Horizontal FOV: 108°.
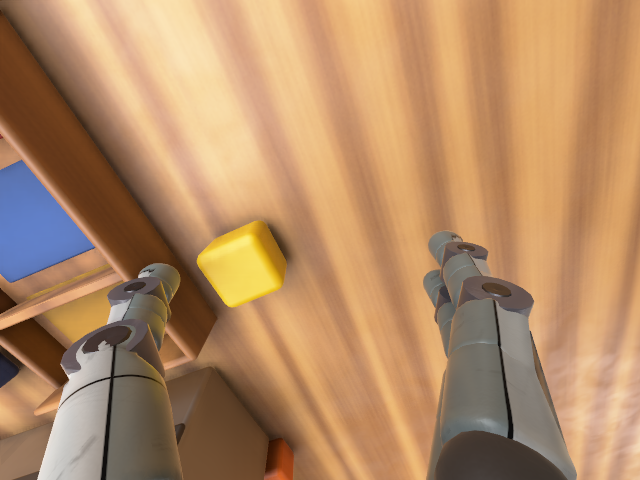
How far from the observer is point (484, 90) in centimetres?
14.4

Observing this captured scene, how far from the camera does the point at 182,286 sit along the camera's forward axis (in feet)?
0.550

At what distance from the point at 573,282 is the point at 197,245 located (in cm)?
31.0

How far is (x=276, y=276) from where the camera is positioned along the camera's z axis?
5.70 inches

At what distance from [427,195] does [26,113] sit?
0.224 m

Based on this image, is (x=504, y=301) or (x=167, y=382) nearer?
(x=504, y=301)

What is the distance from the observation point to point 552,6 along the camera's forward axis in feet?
0.430

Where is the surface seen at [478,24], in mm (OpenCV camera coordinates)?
(89, -121, 132)

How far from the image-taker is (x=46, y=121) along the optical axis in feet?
0.391

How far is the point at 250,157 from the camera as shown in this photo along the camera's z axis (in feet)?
0.494

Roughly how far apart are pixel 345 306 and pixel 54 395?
22.7 cm

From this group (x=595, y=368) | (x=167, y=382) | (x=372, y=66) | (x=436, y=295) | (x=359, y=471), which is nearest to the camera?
(x=436, y=295)

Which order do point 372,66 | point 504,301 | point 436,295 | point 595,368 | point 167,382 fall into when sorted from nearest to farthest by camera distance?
point 504,301, point 436,295, point 372,66, point 167,382, point 595,368

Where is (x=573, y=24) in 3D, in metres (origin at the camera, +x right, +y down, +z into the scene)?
(0.145, -0.124, 0.135)

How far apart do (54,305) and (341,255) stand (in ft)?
0.606

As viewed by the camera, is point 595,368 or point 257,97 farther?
point 595,368

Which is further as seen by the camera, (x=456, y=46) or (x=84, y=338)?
(x=456, y=46)

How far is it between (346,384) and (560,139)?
261 millimetres

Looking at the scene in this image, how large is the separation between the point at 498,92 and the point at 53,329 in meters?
0.361

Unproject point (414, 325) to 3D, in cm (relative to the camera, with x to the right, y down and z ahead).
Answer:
(8.4, 7.6, 20.9)

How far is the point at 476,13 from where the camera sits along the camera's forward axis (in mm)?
130

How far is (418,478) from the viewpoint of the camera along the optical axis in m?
0.303

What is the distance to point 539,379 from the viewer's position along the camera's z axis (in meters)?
0.052
